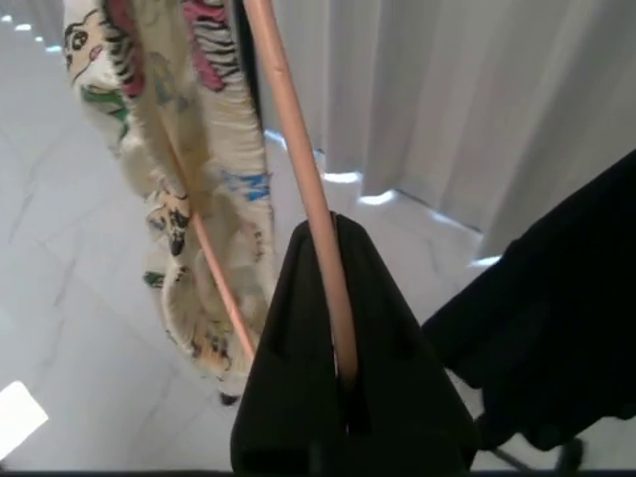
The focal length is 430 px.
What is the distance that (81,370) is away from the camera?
1.088m

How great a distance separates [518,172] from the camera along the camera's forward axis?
1154 mm

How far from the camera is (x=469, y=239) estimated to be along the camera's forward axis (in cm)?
140.1

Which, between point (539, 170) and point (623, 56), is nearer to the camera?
point (623, 56)

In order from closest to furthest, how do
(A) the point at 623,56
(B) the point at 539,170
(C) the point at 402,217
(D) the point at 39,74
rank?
1. (A) the point at 623,56
2. (B) the point at 539,170
3. (C) the point at 402,217
4. (D) the point at 39,74

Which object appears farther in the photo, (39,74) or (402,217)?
(39,74)

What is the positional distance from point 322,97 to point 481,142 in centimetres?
53.5

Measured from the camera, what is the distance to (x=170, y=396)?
106.7 centimetres

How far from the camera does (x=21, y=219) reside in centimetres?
138.6

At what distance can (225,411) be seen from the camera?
105.5 cm

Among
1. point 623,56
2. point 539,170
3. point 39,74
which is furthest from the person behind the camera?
point 39,74

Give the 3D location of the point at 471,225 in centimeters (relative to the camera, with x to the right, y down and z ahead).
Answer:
(48.6, -4.1, 140.8)

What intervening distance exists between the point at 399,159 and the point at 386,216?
19.1 centimetres

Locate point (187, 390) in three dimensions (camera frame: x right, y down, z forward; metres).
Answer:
(-0.337, 0.390, 1.082)

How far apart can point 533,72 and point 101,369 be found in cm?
128.8

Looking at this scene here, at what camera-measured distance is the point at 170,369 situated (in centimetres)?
111.1

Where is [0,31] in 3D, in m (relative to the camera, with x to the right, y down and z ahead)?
(-1.680, -1.100, 2.139)

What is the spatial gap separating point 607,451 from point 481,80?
92.1 cm

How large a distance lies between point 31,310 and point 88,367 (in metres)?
0.275

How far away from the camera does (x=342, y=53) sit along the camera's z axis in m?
1.228

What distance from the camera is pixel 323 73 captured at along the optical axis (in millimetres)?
1358

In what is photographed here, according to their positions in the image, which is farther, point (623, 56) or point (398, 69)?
point (398, 69)

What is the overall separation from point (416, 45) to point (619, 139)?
0.518m
